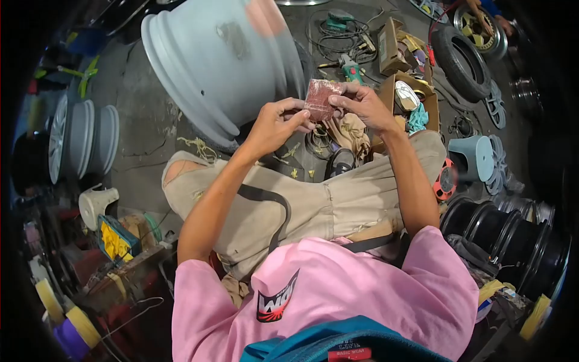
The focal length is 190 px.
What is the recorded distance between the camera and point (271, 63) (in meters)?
0.283

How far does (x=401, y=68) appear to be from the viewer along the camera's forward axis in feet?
1.884

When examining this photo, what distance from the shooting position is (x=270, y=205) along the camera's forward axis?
1.368ft

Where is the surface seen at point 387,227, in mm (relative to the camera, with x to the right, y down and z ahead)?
(207, 87, 372)

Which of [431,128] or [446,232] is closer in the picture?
[431,128]

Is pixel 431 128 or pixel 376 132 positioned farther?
pixel 431 128

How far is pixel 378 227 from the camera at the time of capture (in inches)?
14.64

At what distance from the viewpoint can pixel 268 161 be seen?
0.730 metres

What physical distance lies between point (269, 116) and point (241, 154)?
7.7 cm

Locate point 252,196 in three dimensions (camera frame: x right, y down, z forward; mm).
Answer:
(-94, 19, 410)

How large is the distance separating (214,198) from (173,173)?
0.127 metres

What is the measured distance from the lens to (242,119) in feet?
1.315

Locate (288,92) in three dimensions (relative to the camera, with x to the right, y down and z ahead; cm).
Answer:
(-1.3, -20.9, 36.8)

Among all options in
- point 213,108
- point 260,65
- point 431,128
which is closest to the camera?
point 260,65

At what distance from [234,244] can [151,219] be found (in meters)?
0.710

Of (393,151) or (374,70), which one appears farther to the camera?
(374,70)

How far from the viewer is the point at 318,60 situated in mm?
681

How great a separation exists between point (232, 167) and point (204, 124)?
119 millimetres

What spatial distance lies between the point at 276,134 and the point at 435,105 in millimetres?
773

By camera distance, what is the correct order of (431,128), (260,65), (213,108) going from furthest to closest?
(431,128), (213,108), (260,65)

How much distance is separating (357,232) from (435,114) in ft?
2.265

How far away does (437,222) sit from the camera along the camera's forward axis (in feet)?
0.982

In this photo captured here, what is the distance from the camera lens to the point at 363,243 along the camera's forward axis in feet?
1.285
